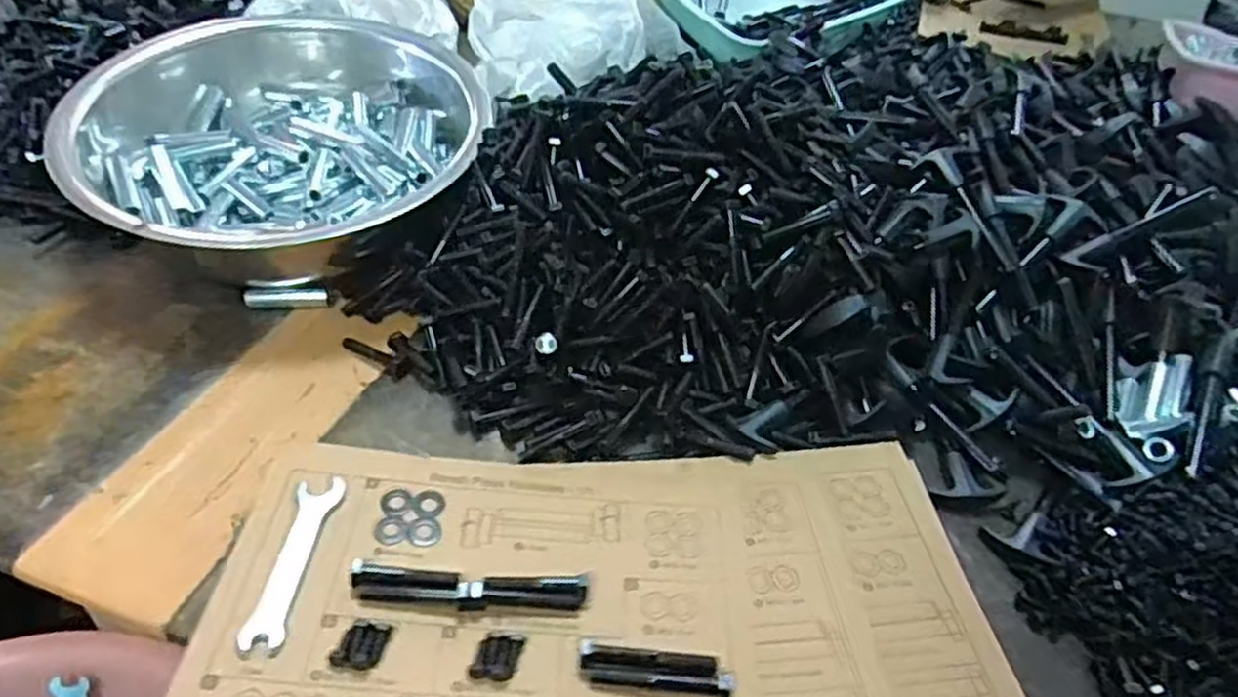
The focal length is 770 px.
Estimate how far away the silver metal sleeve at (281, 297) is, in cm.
64.3
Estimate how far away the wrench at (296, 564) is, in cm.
43.8
